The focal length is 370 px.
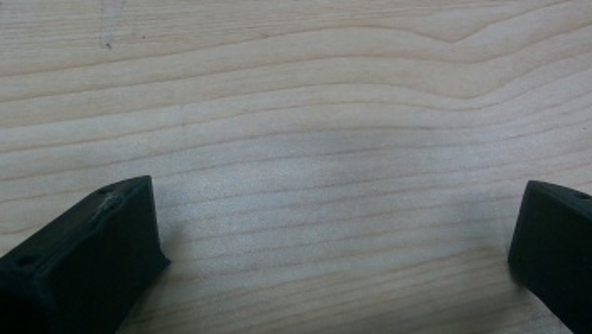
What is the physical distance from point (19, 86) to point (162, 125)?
5.2 cm

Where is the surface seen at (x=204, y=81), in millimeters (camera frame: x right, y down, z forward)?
(-30, -28, 122)

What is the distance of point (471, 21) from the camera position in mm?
134

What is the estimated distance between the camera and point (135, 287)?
0.254 ft

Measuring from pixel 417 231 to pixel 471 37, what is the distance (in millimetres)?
77

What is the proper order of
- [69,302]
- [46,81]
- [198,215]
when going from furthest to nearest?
[46,81], [198,215], [69,302]

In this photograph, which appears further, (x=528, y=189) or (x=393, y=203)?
(x=393, y=203)

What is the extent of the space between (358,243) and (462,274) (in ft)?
0.092

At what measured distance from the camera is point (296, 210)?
4.02 inches

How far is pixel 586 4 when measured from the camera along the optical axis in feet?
0.452

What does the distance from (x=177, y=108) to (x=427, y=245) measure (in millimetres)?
85

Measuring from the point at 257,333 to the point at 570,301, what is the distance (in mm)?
66

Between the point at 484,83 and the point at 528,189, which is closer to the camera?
the point at 528,189

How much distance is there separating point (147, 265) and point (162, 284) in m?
0.015

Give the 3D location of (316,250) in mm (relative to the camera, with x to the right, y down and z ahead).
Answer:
(5, 22, 97)

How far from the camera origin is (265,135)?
11.3 centimetres

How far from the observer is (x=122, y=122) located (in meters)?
0.115

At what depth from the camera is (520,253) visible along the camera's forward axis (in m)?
0.087

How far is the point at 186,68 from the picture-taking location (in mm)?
125

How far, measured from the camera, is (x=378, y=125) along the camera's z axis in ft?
0.375

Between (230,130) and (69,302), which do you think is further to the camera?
(230,130)

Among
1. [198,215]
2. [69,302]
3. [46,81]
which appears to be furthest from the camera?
[46,81]

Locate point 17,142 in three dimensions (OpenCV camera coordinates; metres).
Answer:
(-0.085, -0.007, 0.112)
